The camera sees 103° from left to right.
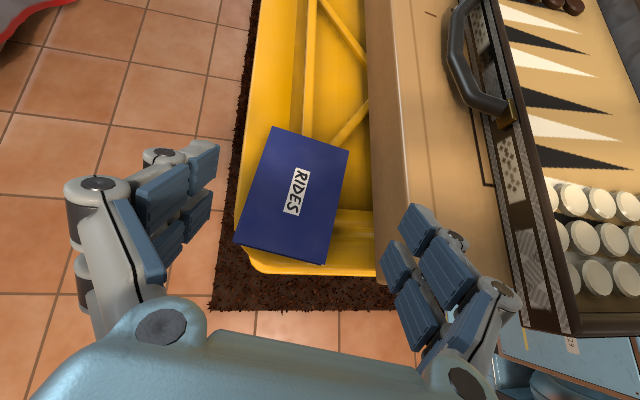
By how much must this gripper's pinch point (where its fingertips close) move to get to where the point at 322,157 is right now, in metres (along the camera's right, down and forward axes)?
(0.009, -0.055, 0.131)

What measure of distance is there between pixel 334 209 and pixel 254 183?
0.09 m

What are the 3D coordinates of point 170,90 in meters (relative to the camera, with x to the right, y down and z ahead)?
(-0.630, -0.461, 1.072)

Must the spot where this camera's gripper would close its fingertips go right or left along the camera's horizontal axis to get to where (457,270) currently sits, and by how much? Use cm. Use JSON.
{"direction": "right", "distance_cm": 6.1}

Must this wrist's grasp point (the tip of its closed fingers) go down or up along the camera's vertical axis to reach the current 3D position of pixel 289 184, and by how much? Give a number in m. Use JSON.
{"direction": "up", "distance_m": 0.024}

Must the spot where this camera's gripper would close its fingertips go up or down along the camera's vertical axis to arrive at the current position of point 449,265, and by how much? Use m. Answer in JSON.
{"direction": "down", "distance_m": 0.019}

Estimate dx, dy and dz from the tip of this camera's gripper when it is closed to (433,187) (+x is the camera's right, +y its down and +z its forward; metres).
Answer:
(0.108, -0.019, 0.079)

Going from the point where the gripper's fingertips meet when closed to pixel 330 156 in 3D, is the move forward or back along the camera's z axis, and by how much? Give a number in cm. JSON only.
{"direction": "forward", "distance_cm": 13.3}

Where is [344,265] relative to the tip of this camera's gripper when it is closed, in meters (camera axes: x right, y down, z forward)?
(0.033, 0.061, 0.121)

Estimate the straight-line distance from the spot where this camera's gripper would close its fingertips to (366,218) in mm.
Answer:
154

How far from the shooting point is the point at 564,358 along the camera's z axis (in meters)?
0.60

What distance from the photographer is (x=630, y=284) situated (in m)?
0.23

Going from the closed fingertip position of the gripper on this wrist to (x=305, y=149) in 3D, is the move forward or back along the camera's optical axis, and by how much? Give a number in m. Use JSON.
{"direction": "forward", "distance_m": 0.129}

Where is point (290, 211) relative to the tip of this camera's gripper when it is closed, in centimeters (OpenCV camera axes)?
(-2.3, 0.3, 10.5)

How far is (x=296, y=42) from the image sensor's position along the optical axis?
362mm

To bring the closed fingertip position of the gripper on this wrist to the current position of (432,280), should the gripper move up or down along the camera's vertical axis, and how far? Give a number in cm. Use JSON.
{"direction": "down", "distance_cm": 2.8}

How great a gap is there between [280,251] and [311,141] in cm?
12.4

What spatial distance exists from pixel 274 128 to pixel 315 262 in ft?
0.49

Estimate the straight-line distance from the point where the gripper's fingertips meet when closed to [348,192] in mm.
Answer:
169

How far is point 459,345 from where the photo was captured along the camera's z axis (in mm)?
68
